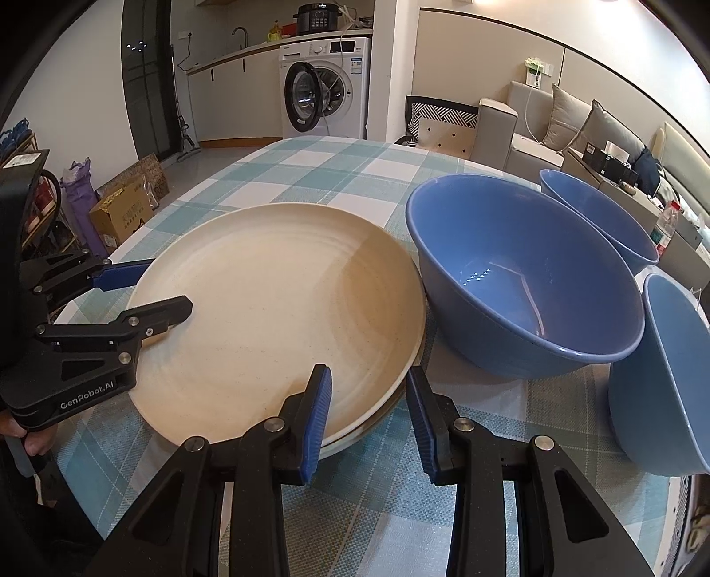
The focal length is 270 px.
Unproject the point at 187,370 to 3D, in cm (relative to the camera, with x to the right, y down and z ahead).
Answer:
(-11.3, 4.0, 14.0)

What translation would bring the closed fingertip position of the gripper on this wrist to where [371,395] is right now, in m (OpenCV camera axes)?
(0.001, 0.007, 0.001)

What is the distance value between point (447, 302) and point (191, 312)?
0.555 ft

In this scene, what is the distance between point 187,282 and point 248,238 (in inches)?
2.53

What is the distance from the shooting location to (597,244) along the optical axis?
0.152 m

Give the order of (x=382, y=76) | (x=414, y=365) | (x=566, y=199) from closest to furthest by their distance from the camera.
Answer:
1. (x=414, y=365)
2. (x=566, y=199)
3. (x=382, y=76)

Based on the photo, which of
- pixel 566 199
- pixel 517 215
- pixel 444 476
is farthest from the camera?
pixel 566 199

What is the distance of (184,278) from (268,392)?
118mm

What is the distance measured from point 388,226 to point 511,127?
119.2 cm

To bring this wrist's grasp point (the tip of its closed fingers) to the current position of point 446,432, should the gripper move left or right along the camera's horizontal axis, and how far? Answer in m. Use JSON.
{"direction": "right", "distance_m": 0.023}

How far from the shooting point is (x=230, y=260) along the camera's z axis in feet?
0.643

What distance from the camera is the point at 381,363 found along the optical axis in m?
0.145

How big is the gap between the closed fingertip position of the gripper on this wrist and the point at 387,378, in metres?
0.009

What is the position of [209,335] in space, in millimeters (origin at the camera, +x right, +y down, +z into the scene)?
(-105, 19, 158)

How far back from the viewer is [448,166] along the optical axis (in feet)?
1.384

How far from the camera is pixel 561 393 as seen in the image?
0.160 m

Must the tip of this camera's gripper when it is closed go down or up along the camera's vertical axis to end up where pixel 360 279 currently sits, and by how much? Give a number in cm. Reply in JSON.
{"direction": "up", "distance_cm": 5.6}

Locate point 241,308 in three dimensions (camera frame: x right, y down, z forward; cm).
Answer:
(-8.7, 0.1, 17.3)

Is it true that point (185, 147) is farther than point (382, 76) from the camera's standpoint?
Yes

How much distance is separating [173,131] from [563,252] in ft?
9.569

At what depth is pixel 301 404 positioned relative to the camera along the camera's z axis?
9.0cm

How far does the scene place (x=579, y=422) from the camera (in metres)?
0.143

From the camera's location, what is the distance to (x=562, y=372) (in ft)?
0.321

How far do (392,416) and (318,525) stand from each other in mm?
78

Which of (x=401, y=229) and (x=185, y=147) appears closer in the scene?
(x=401, y=229)

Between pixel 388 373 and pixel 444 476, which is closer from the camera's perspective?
pixel 444 476

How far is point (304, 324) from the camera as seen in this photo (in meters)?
0.170
